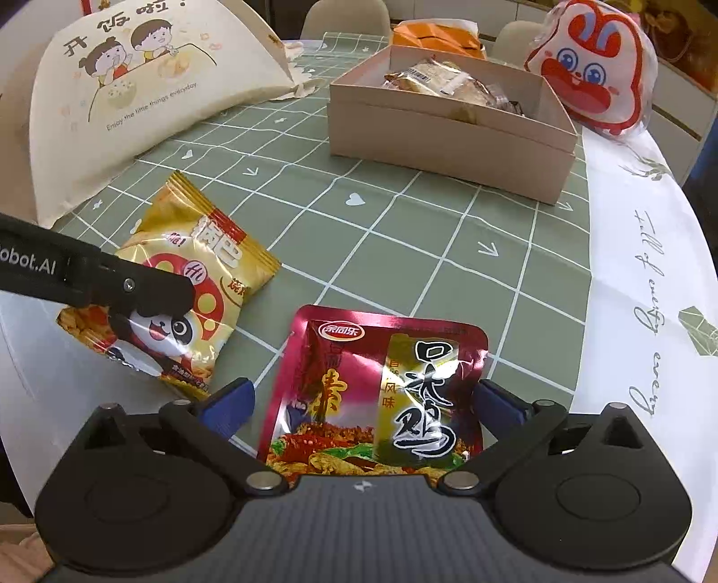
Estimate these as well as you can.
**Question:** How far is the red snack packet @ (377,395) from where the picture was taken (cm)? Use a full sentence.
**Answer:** The red snack packet @ (377,395) lies at roughly 14.1 cm from the camera.

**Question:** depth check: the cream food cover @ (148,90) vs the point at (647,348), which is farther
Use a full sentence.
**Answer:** Checking the cream food cover @ (148,90) against the point at (647,348), the farther from the camera turns out to be the cream food cover @ (148,90).

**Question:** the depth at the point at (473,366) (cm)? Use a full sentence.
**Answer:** Seen from the camera, the point at (473,366) lies at a depth of 14.6 cm.

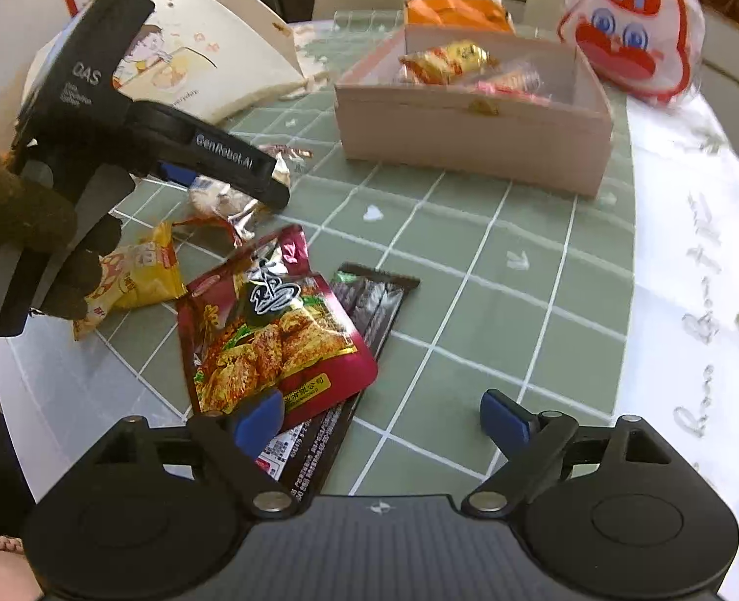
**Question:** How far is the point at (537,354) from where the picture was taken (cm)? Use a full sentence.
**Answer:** The point at (537,354) lies at roughly 16.8 cm from the camera.

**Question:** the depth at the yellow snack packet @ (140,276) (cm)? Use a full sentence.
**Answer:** Seen from the camera, the yellow snack packet @ (140,276) lies at a depth of 21.3 cm.

